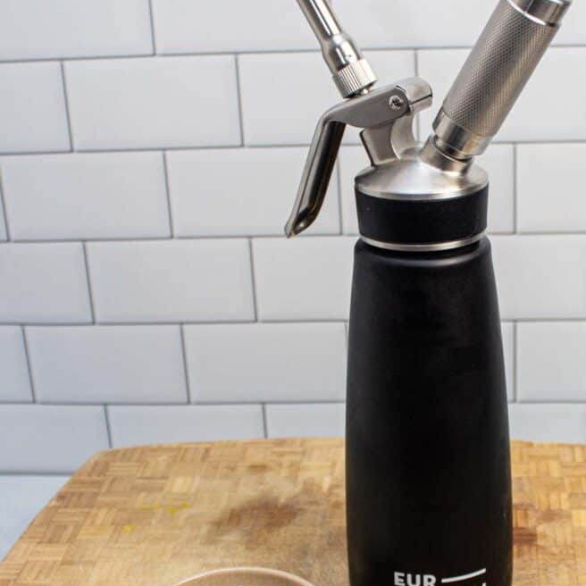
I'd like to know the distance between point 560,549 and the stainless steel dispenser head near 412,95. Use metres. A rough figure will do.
0.27 metres
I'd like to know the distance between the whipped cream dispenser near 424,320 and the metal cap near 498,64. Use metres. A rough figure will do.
0.12 metres
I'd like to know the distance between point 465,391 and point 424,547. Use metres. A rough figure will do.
0.08 metres
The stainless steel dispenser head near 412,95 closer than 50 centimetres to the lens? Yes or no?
no
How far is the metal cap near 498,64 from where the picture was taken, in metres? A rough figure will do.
0.85 metres
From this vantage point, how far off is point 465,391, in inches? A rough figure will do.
36 inches
